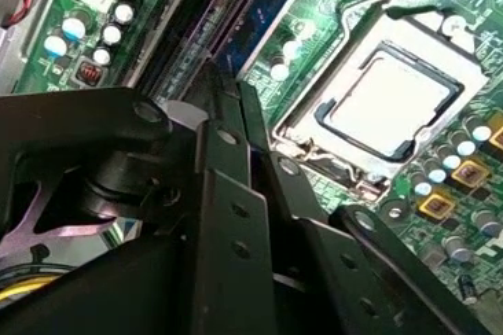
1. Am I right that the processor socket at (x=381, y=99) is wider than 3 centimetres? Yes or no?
Yes
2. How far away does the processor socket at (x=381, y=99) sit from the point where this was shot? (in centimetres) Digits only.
18.9
